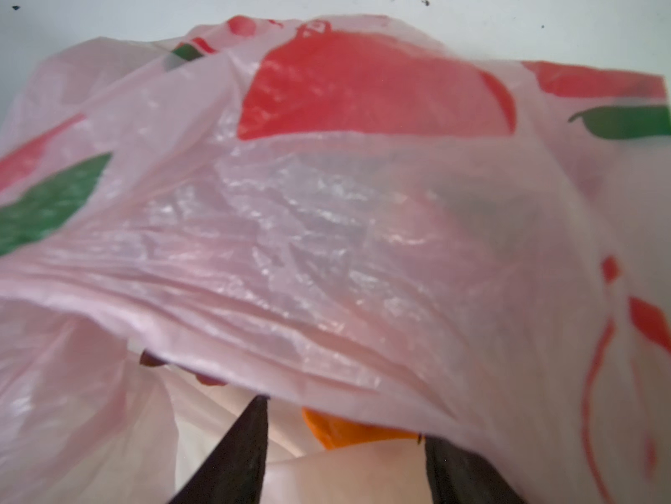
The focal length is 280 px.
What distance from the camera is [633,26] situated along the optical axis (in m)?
0.185

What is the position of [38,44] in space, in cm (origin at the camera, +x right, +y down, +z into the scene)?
(-22.3, -14.7, 22.1)

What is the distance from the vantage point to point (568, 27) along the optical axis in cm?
18.9

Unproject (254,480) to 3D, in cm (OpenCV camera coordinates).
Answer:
(-2.3, 6.0, 8.2)

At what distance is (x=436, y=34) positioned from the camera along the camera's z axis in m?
0.195

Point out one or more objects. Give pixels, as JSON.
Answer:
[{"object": "orange fruit", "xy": [351, 434]}]

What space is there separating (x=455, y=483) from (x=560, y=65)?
0.244 metres

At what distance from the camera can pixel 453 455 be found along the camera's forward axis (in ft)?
0.224

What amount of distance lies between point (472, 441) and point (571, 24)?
263 mm

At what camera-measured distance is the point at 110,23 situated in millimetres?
218

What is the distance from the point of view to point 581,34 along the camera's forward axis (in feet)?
0.614

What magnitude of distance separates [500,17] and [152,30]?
25.5cm

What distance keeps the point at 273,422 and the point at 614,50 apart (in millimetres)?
322

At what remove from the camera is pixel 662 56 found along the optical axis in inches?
7.10

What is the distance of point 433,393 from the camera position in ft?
0.254
